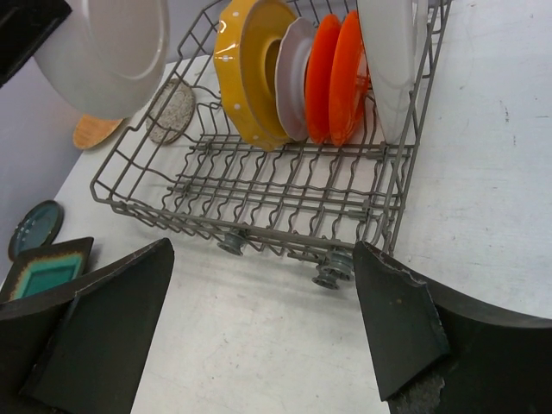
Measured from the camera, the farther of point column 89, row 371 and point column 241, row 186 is point column 241, row 186.
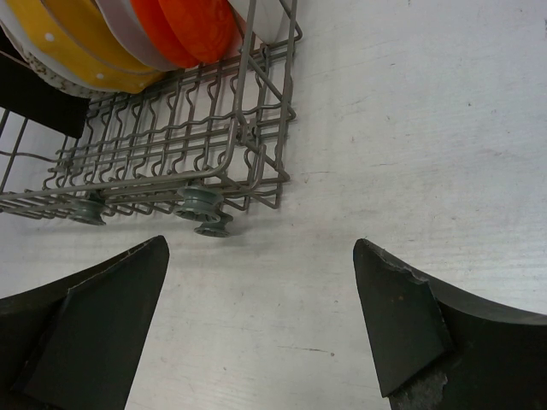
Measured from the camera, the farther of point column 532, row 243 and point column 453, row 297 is point column 532, row 243.
